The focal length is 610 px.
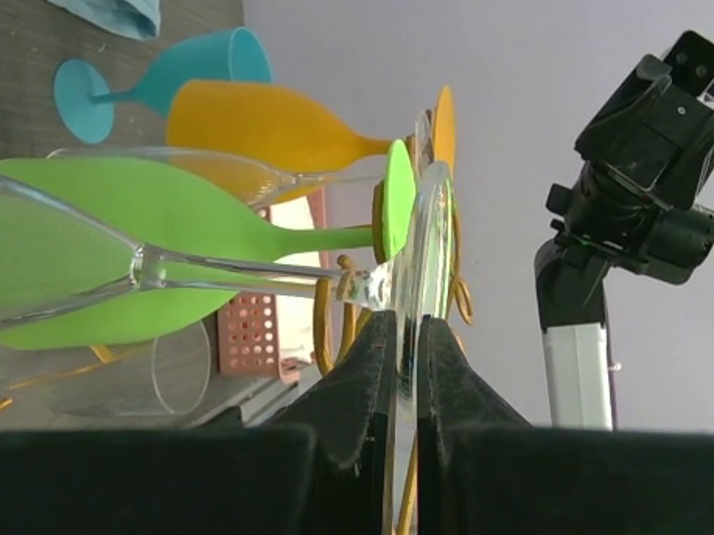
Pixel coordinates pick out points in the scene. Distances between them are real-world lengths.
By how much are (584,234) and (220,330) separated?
458mm

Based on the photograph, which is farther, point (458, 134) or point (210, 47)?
point (458, 134)

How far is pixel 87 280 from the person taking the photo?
0.172 m

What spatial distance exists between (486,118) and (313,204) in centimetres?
28.7

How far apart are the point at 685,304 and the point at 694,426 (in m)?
0.180

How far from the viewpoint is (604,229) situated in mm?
498

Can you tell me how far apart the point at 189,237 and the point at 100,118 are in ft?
1.368

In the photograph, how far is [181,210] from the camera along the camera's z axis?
23.7cm

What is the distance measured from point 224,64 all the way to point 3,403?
0.980 feet

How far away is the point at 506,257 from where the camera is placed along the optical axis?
2.927 feet

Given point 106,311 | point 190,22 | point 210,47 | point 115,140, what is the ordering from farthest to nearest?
1. point 190,22
2. point 115,140
3. point 210,47
4. point 106,311

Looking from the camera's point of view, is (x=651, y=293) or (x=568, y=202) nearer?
(x=568, y=202)

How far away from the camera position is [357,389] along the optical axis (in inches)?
3.71

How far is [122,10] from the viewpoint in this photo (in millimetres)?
591

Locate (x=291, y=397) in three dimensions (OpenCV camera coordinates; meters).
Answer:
(-0.097, 0.197, 0.943)

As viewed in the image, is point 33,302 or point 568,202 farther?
point 568,202

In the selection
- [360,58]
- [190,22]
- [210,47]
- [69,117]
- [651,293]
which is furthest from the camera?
[360,58]

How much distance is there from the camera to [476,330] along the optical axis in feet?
3.002

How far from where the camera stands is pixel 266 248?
24.3 centimetres

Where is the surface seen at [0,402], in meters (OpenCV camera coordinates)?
(-0.255, 0.097, 0.461)

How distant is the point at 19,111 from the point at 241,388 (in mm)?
437

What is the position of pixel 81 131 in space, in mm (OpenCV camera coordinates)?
(-245, -122, 563)

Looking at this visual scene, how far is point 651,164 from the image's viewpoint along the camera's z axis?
0.404 metres
